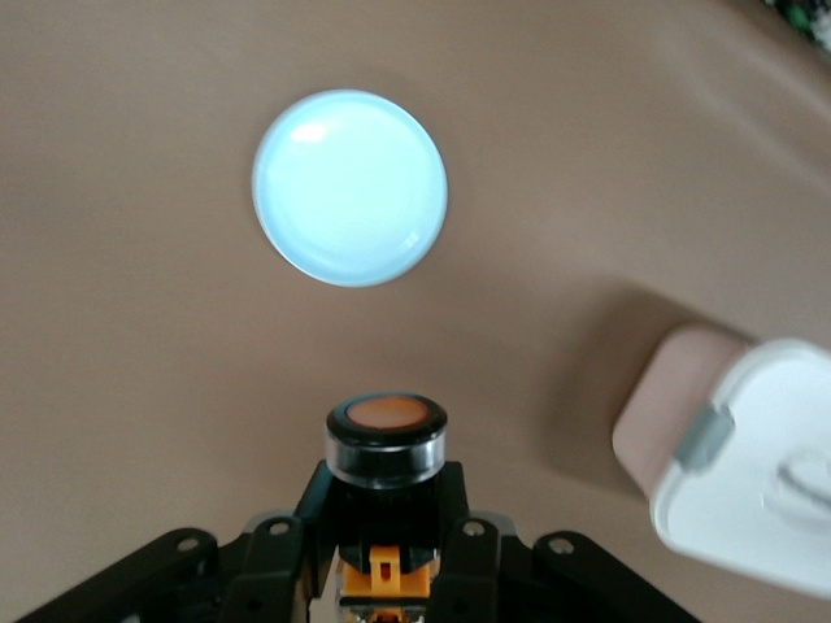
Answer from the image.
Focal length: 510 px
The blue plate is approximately 0.191 metres in width.
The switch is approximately 0.034 metres in width.
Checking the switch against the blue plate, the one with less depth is the switch.
